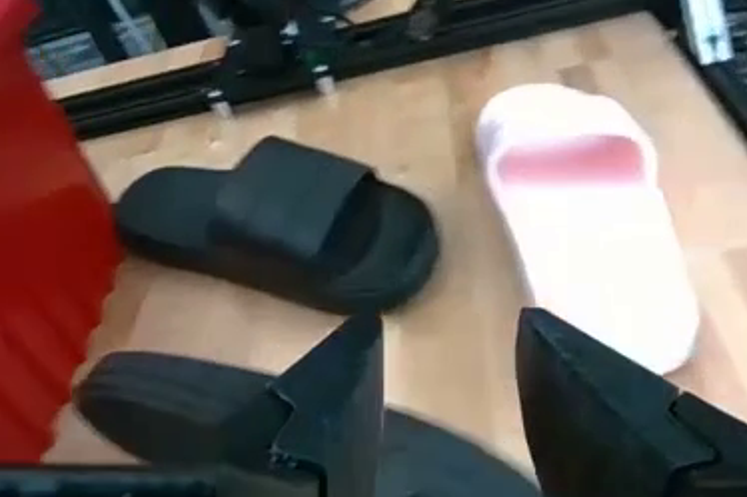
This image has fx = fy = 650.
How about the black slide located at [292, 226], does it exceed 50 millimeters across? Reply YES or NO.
YES
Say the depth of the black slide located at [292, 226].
approx. 39.8 centimeters
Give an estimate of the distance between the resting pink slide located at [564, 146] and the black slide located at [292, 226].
approx. 17.6 centimeters
